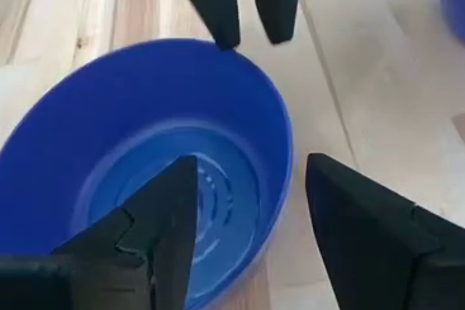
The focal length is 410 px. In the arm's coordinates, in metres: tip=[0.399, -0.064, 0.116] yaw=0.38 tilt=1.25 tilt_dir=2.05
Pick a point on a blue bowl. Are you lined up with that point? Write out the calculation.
Blue bowl: pixel (171, 99)
Going straight down, the gripper lands at: (302, 299)
Error right in the picture ≈ -0.042 m
Error up in the picture ≈ 0.079 m
Picture right, in the arm's axes = (cos(yaw), sin(yaw)) = (cos(0.38), sin(0.38)) = (0.929, 0.371)
Picture up, in the arm's axes = (-sin(yaw), cos(yaw)) = (-0.371, 0.929)
Move = error right · picture right + error up · picture up = -0.042 · (0.929, 0.371) + 0.079 · (-0.371, 0.929) = (-0.068, 0.058) m
Goal = tip + move = (0.399, -0.064) + (-0.068, 0.058) = (0.331, -0.006) m
Distance to move = √((-0.068)² + 0.058²) = 0.089 m
Lined up (within 0.02 m)? 0.089 ≥ 0.02, so no
